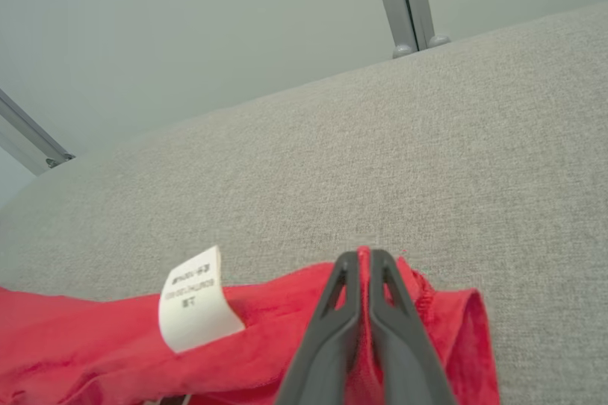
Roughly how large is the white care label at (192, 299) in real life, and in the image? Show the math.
Physical size ≈ 2.9 cm
Edge pixels: (181, 263), (207, 343)
Apparent size = √((207 - 181)² + (343 - 263)²) = 84 px
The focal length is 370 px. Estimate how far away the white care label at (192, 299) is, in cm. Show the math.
Distance = focal length · physical size / apparent size = 370 · 2.9 / 84 = 12.8 cm
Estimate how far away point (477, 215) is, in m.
0.188
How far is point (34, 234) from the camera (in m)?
0.382
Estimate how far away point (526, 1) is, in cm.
59.9
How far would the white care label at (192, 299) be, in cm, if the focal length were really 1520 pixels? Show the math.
Distance = focal length · physical size / apparent size = 1520 · 2.9 / 84 = 52.5 cm
